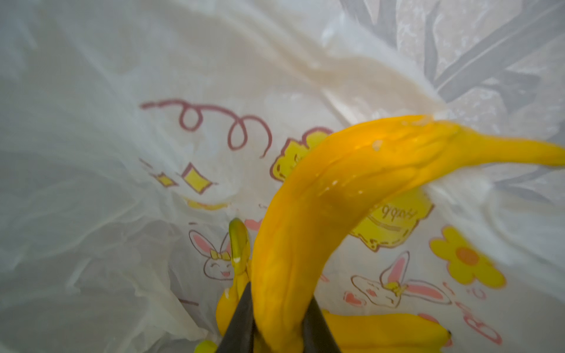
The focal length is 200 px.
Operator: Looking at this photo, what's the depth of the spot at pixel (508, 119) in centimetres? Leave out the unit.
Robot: 24.0
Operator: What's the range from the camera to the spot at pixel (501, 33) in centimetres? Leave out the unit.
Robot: 22.6
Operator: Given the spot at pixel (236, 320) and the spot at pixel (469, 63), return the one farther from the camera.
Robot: spot at pixel (469, 63)
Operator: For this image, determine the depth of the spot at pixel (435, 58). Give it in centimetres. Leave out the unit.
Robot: 26.9
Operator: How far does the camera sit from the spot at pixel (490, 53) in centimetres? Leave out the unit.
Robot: 23.5
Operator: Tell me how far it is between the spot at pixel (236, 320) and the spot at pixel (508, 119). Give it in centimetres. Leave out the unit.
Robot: 36.1
